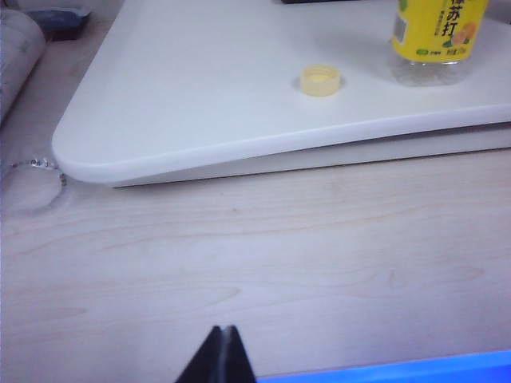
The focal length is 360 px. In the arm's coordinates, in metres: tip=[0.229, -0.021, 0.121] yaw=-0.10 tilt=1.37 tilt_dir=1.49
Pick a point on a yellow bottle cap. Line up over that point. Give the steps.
Yellow bottle cap: at (321, 80)
Where the gripper would land: below the image
Offset right in the image ≈ 0.052 m
Offset up in the image ≈ 0.242 m
Image right, in the arm's axes = (cos(yaw), sin(yaw)) = (cos(-0.10), sin(-0.10)) = (0.995, -0.100)
Image up, in the arm's axes = (-sin(yaw), cos(yaw)) = (0.100, 0.995)
Move = offset right × image right + offset up × image up = 0.052 × (0.995, -0.100) + 0.242 × (0.100, 0.995) = (0.076, 0.236) m
Target = tip + move = (0.229, -0.021) + (0.076, 0.236) = (0.305, 0.215) m
Length of the move = √(0.076² + 0.236²) = 0.248 m
Lined up to begin with (within 0.02 m)? 0.248 ≥ 0.02, so no
